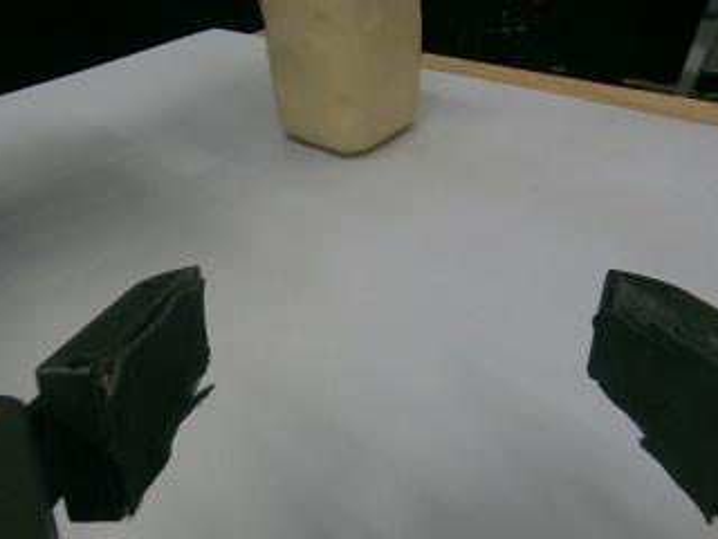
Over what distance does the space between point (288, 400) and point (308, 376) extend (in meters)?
0.013

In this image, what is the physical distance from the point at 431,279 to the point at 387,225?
0.050 m

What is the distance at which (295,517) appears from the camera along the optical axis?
152 millimetres

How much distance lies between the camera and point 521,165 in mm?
309

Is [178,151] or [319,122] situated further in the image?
[178,151]

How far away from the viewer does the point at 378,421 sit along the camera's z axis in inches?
6.95

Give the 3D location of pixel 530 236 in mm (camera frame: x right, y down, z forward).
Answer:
(88, -17, 253)

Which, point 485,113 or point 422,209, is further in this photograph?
point 485,113

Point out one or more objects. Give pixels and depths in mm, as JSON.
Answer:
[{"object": "cup", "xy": [344, 68], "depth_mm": 286}]

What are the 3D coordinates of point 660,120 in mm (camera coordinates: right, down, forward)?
(213, -106, 347)

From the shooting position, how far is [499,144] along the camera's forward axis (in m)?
0.333

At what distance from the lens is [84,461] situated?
64mm

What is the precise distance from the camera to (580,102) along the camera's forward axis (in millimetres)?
381

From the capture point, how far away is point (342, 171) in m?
0.318

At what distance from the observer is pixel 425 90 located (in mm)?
416

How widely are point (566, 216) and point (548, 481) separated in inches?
6.05

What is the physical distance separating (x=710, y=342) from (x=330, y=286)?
0.176 m

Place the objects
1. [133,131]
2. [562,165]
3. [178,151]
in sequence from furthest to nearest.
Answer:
[133,131] → [178,151] → [562,165]
